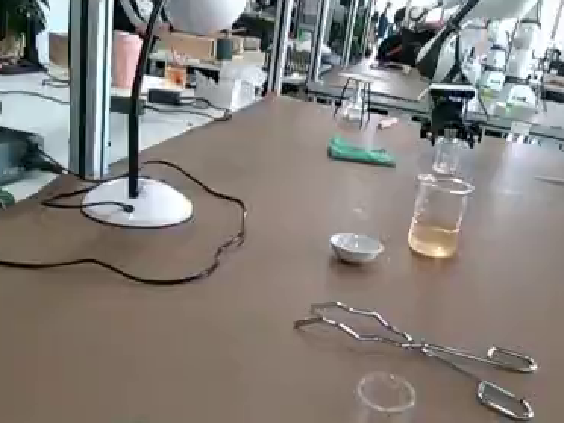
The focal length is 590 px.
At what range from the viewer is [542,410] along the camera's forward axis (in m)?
0.47

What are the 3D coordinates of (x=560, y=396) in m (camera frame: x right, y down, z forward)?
(0.250, 0.166, 0.494)

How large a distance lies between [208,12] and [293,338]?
454 millimetres

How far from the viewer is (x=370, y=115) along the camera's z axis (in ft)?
6.29

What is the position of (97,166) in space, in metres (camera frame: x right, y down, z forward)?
(-0.267, -0.065, 0.907)

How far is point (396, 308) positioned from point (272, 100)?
4.590 feet

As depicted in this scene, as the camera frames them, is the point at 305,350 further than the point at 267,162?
No

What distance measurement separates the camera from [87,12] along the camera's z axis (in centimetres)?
83.1

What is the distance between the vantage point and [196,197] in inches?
35.32

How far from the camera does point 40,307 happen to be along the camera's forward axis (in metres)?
0.55

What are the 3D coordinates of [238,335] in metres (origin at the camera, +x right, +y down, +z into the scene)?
(-0.038, 0.113, 0.539)

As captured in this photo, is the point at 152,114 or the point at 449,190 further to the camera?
the point at 152,114

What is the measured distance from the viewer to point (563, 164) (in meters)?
1.59

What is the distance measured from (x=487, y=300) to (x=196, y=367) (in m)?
0.36

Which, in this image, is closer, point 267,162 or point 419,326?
point 419,326

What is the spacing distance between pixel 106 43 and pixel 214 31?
0.16m

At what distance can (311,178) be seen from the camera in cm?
108.8

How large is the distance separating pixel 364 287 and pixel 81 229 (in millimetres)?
342

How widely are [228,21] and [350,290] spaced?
0.40 meters

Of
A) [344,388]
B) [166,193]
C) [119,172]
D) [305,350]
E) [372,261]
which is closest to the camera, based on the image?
[344,388]

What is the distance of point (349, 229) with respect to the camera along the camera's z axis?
0.85 metres

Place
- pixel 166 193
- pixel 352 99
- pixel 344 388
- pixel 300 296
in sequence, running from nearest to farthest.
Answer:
pixel 344 388
pixel 300 296
pixel 166 193
pixel 352 99

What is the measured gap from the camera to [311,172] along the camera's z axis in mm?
1136
